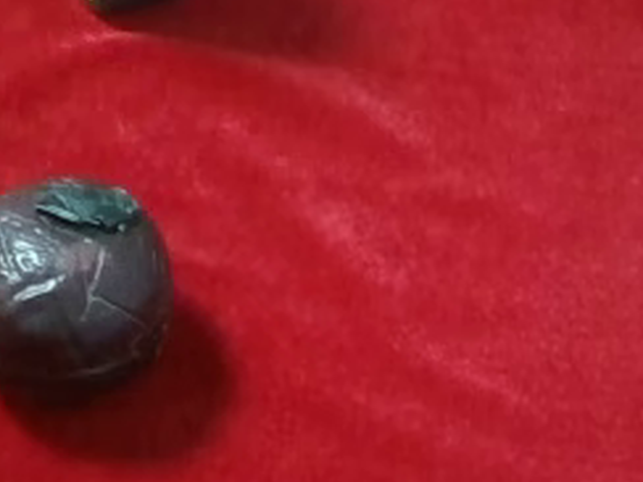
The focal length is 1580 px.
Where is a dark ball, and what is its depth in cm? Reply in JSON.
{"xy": [59, 277], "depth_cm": 39.2}
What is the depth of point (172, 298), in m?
0.42
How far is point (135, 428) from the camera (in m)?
0.42
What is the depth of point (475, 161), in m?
0.49
